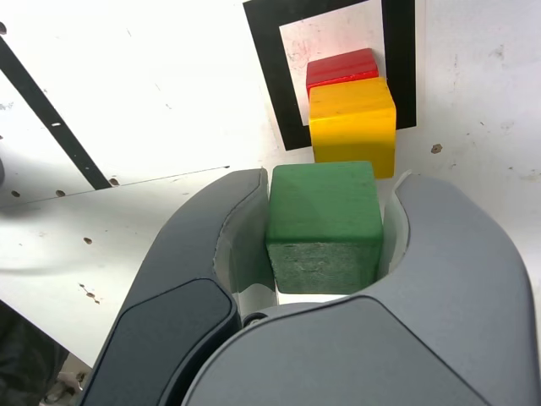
**Question:** how far between pixel column 292, row 146 and pixel column 334, row 155
Use mm.
**Answer:** The straight-line distance between pixel column 292, row 146 and pixel column 334, row 155 is 99 mm.

**Question:** pixel column 292, row 146 further than 500 mm from cam
(Y/N)
**Answer:** N

**Question:** Distance of pixel column 132, row 163 from the lens, in mm?
**Answer:** The depth of pixel column 132, row 163 is 288 mm.

